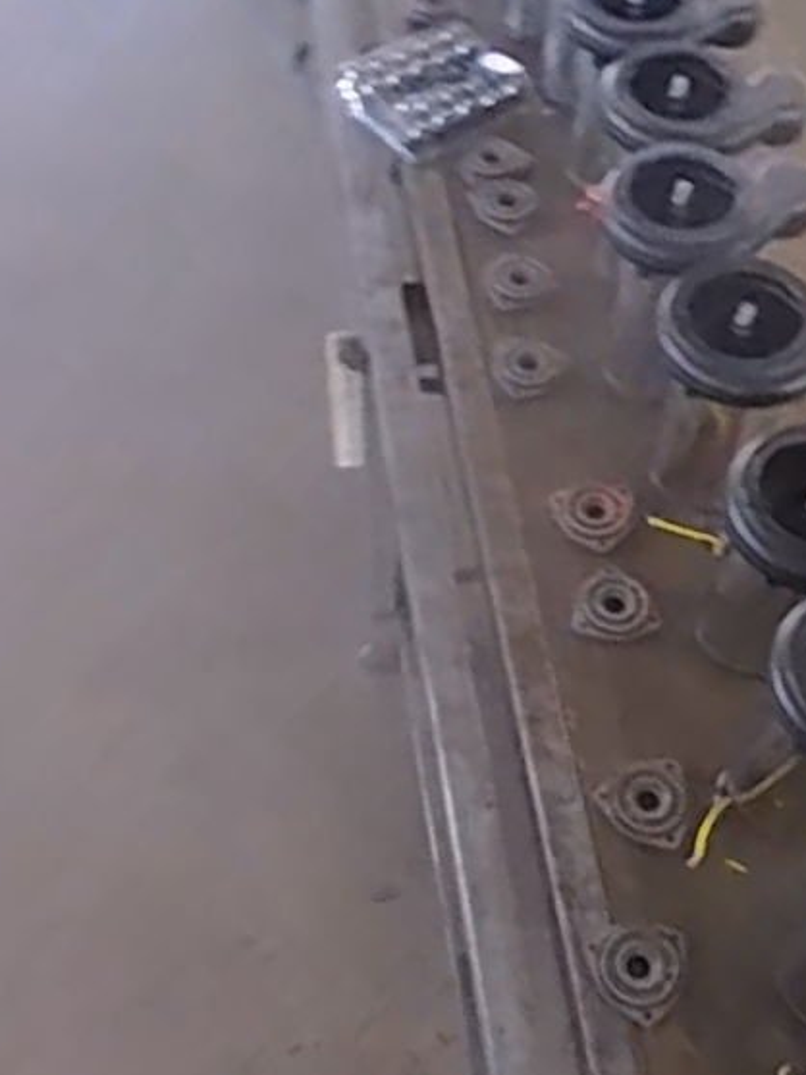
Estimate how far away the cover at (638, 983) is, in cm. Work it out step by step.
Endpoints: (642, 926), (642, 1028)
True size ~ 6.9 cm
Size in the image = 1028 - 926 = 102 px
Focal length ~ 1150 px
Depth = focal length * true size / size in the image = 1150 * 6.9 / 102 = 77.8 cm
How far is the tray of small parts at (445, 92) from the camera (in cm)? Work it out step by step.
Endpoints: (359, 125), (505, 53)
True size ~ 17.0 cm
Size in the image = sqrt((505 - 359)**2 + (125 - 53)**2) = 163 px
Depth = focal length * true size / size in the image = 1150 * 17.0 / 163 = 119.9 cm
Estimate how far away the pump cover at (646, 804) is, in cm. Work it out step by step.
Endpoints: (593, 801), (688, 801)
True size ~ 6.9 cm
Size in the image = 688 - 593 = 95 px
Depth = focal length * true size / size in the image = 1150 * 6.9 / 95 = 83.5 cm
